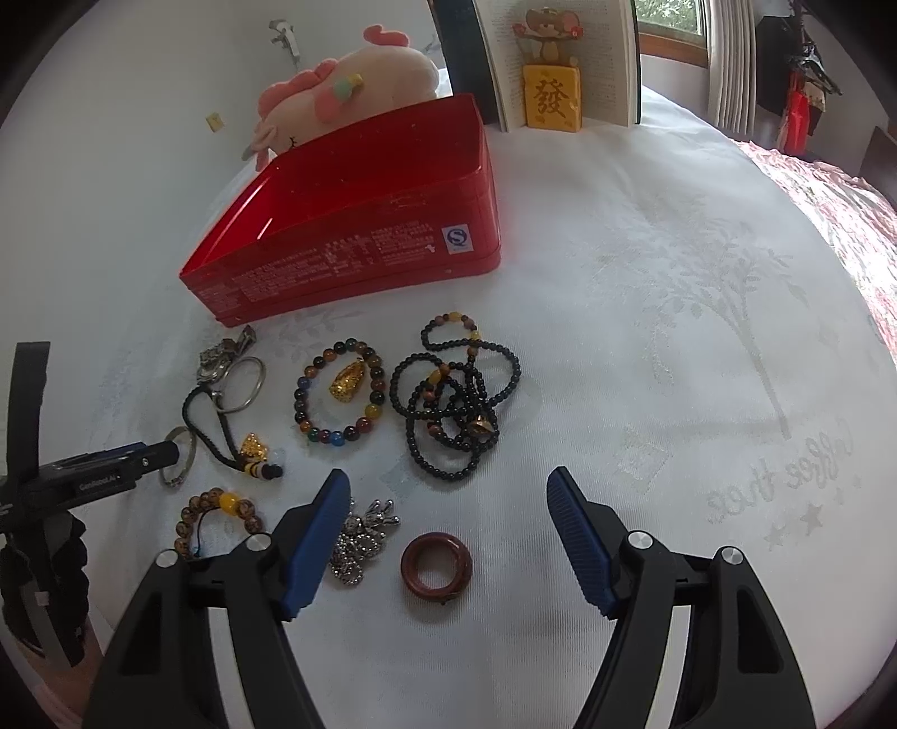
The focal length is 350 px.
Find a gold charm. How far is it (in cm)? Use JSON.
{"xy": [343, 388], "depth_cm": 18.1}
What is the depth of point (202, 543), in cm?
15.9
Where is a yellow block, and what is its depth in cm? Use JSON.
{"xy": [553, 95], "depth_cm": 28.7}
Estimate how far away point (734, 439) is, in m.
0.118
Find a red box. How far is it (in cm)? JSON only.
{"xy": [387, 201], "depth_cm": 16.5}
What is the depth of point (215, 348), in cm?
23.2
